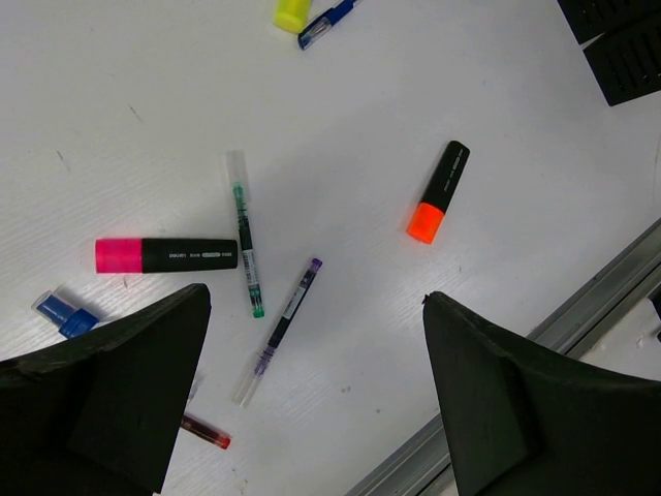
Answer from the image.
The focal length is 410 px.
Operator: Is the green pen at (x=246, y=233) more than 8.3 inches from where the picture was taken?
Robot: Yes
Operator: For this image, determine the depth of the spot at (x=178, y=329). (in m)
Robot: Roughly 0.121 metres from the viewpoint.
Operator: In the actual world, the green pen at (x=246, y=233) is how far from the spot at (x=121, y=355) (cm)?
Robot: About 25.4 centimetres apart.
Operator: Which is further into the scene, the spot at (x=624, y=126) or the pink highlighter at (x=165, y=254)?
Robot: The spot at (x=624, y=126) is the more distant one.
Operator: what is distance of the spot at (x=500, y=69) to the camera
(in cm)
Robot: I'd say 42.4 centimetres.
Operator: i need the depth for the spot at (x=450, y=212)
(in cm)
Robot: The depth is 40.7 centimetres.
